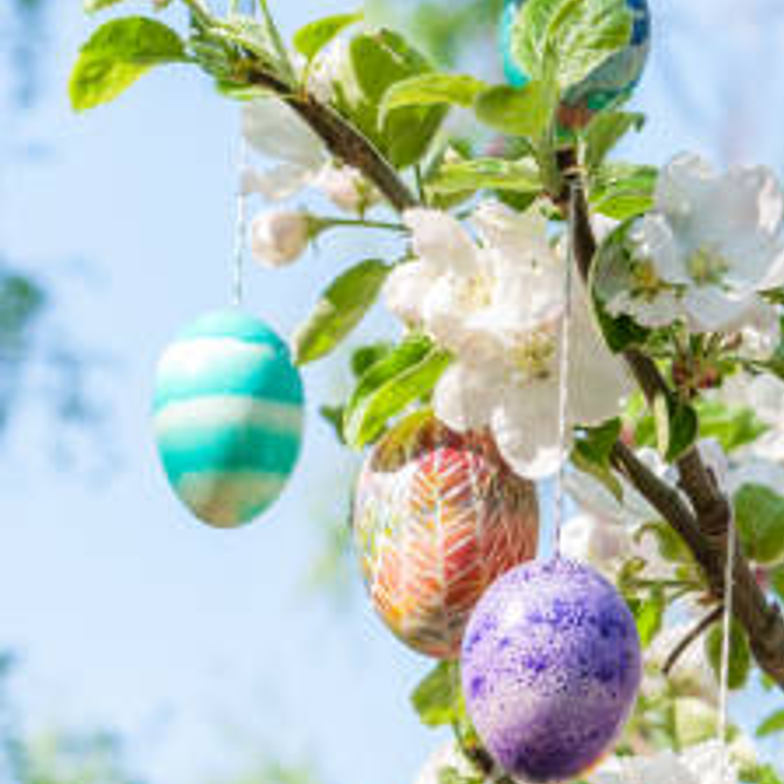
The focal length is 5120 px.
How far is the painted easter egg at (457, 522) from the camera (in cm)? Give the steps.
Endpoints: (430, 414), (431, 659)
Physical size ~ 6.5 cm
Size in pixels = sqrt((431 - 430)**2 + (659 - 414)**2) = 245 px
Depth = focal length * physical size / size in pixels = 5120 * 6.5 / 245 = 135.8 cm
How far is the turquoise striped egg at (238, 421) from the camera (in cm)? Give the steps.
Endpoints: (228, 313), (228, 530)
Physical size ~ 5.9 cm
Size in pixels = 530 - 313 = 217 px
Depth = focal length * physical size / size in pixels = 5120 * 5.9 / 217 = 139.2 cm
